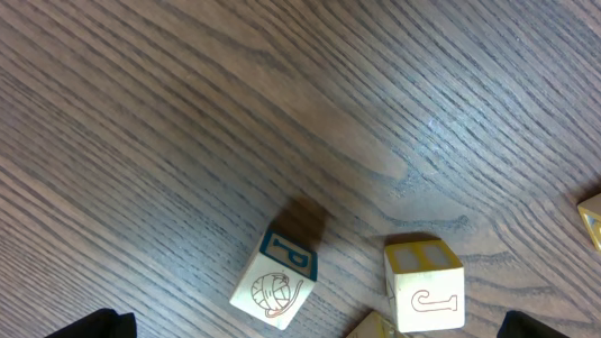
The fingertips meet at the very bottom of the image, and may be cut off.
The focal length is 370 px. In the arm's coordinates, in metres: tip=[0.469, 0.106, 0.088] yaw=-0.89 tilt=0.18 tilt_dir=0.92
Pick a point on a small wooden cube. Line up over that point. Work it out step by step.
Small wooden cube: pixel (424, 265)
Where the gripper would land: (307, 218)
Gap right in the image: about 0.052 m
Gap up in the image: about -0.012 m
Image right, in the arm's axes = (cos(yaw), sin(yaw)) = (cos(-0.89), sin(-0.89)) = (0.629, -0.777)
Image up, in the arm's axes = (-sin(yaw), cos(yaw)) = (0.777, 0.629)
Move = gap right * image right + gap up * image up = 0.052 * (0.629, -0.777) + (-0.012) * (0.777, 0.629) = (0.023, -0.048) m
New position = tip + move = (0.469, 0.106) + (0.023, -0.048) = (0.492, 0.058) m
Distance to move = sqrt(0.023^2 + (-0.048)^2) = 0.053 m
Lined up already (within 0.02 m)? 0.053 >= 0.02, so no
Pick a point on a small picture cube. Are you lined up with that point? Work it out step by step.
Small picture cube: pixel (279, 279)
Where the gripper would land: (307, 218)
Gap right in the image: about -0.011 m
Gap up in the image: about -0.018 m
Image right, in the arm's axes = (cos(yaw), sin(yaw)) = (cos(-0.89), sin(-0.89)) = (0.629, -0.777)
Image up, in the arm's axes = (-sin(yaw), cos(yaw)) = (0.777, 0.629)
Move = gap right * image right + gap up * image up = -0.011 * (0.629, -0.777) + (-0.018) * (0.777, 0.629) = (-0.021, -0.003) m
New position = tip + move = (0.469, 0.106) + (-0.021, -0.003) = (0.448, 0.103) m
Distance to move = sqrt((-0.021)^2 + (-0.003)^2) = 0.021 m
Lined up (within 0.02 m)? 0.021 >= 0.02, so no
